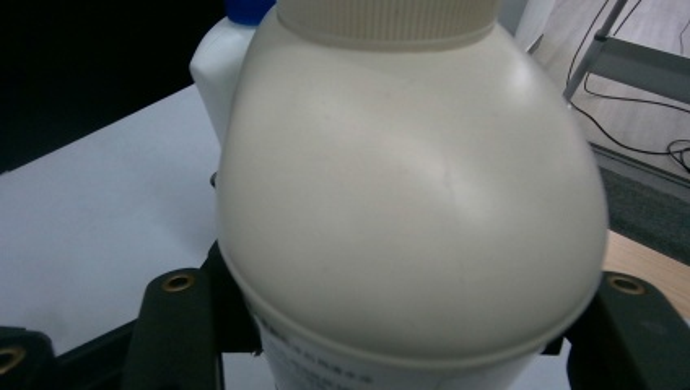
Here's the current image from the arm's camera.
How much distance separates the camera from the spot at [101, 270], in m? approximately 0.33 metres
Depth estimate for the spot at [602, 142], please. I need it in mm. approximately 1489 millimetres
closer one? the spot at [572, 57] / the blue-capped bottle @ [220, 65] the blue-capped bottle @ [220, 65]
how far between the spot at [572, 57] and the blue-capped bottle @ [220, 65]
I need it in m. approximately 2.15 metres
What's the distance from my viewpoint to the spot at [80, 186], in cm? approximately 40 centimetres
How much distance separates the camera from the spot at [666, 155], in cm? approximately 145 centimetres
